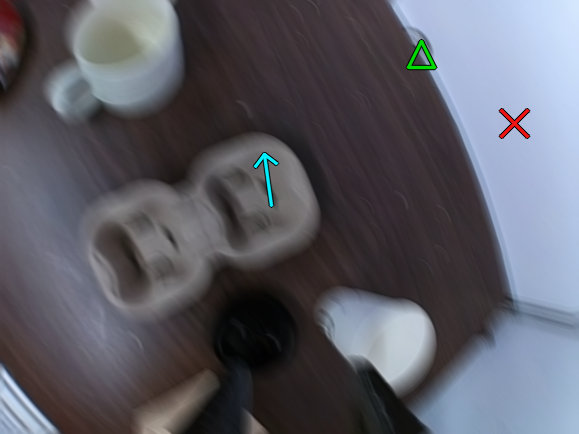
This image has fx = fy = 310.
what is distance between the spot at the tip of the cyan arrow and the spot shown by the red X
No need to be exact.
Roughly 368 millimeters
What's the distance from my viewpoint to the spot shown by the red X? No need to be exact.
Roughly 359 millimeters
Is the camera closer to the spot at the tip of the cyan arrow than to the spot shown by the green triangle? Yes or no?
Yes
